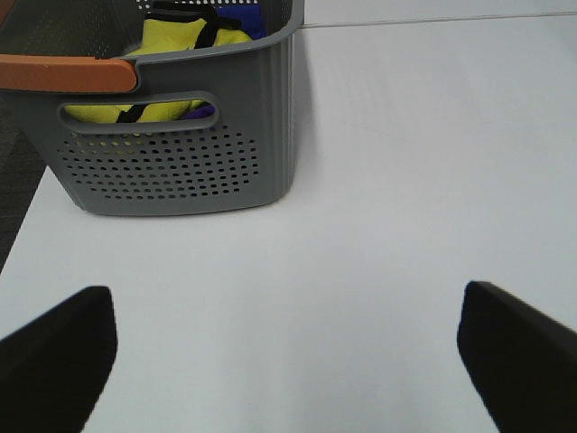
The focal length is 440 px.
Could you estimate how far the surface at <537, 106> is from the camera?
Roughly 19.1 in.
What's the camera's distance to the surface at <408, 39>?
Roughly 22.4 in.
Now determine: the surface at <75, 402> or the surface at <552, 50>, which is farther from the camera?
The surface at <552, 50>.
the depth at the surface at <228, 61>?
Roughly 11.0 in.
